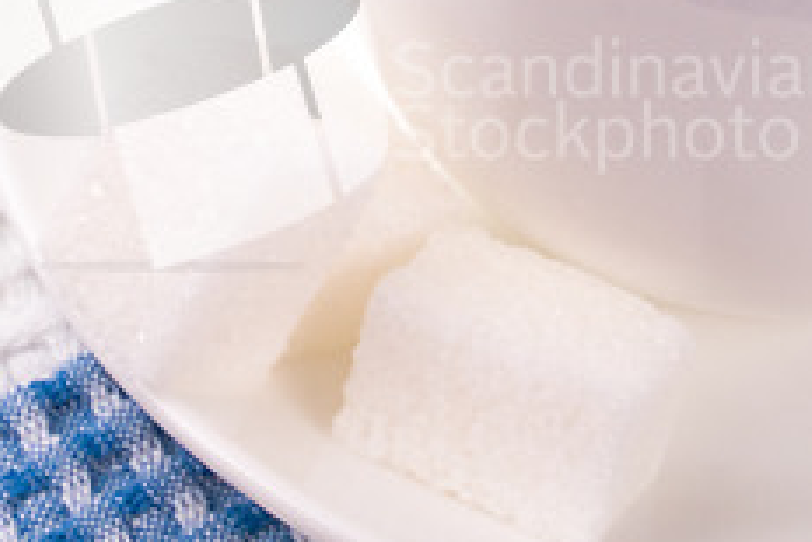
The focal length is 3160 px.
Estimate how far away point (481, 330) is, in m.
0.205
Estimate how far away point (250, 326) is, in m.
0.206
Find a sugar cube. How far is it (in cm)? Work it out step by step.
Position in the image: (516, 386)
Edges: (365, 326), (666, 442)
Size in the image = sqrt((666 - 365)**2 + (442 - 326)**2) = 323 px
Actual size ~ 2.1 cm
Depth = focal length * actual size / size in the image = 3160 * 2.1 / 323 = 20.5 cm
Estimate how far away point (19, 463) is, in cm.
22.3
